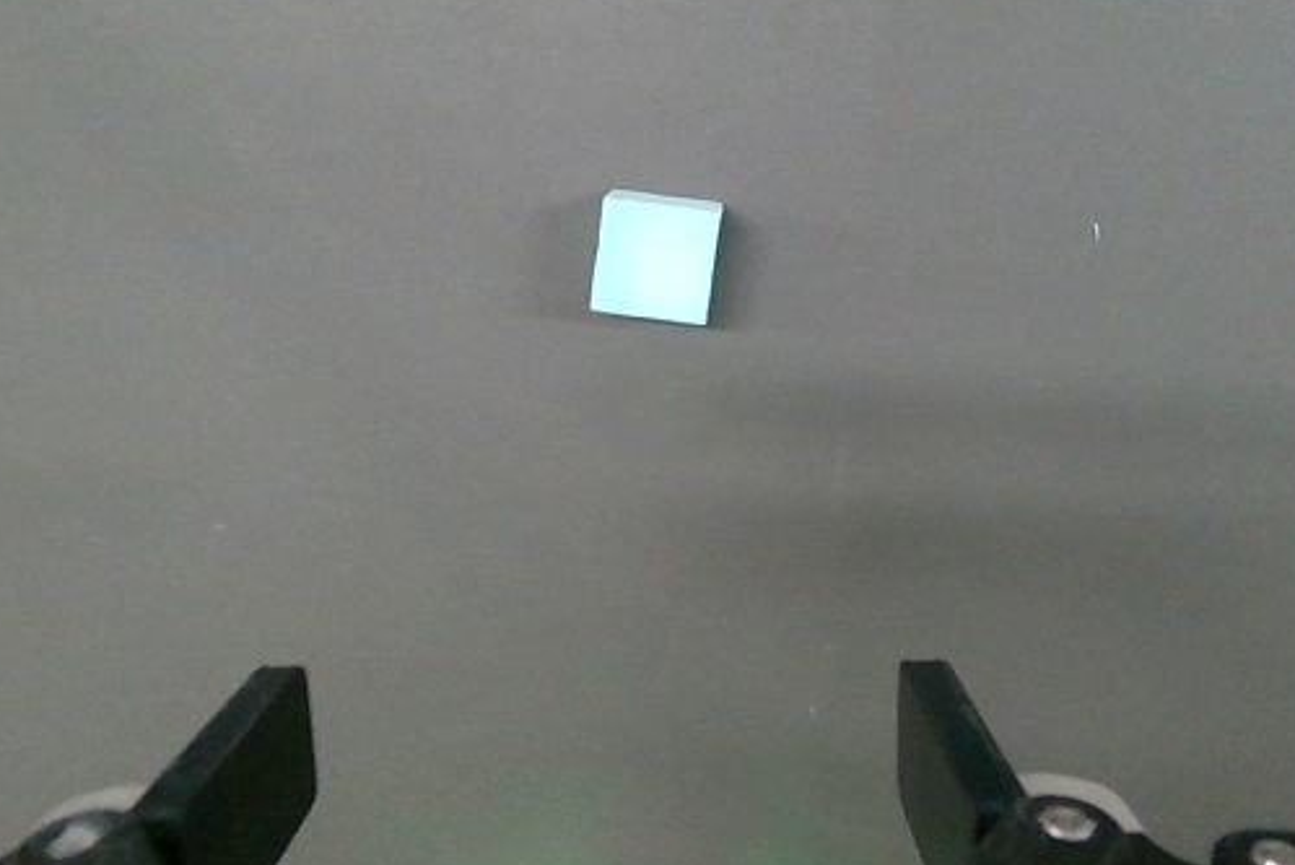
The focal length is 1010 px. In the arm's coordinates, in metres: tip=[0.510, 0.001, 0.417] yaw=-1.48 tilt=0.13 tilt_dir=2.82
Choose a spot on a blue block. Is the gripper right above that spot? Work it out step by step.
Blue block: at (655, 258)
Going straight down, the gripper lands at: (689, 324)
Error right in the image: about -0.017 m
Error up in the image: about 0.034 m
Image right, in the arm's axes = (cos(yaw), sin(yaw)) = (cos(-1.48), sin(-1.48)) = (0.091, -0.996)
Image up, in the arm's axes = (-sin(yaw), cos(yaw)) = (0.996, 0.091)
Move = error right * image right + error up * image up = -0.017 * (0.091, -0.996) + 0.034 * (0.996, 0.091) = (0.032, 0.020) m
Target = tip + move = (0.510, 0.001) + (0.032, 0.020) = (0.542, 0.021) m
Distance to move = sqrt(0.032^2 + 0.020^2) = 0.038 m
Lined up (within 0.02 m)? 0.038 >= 0.02, so no
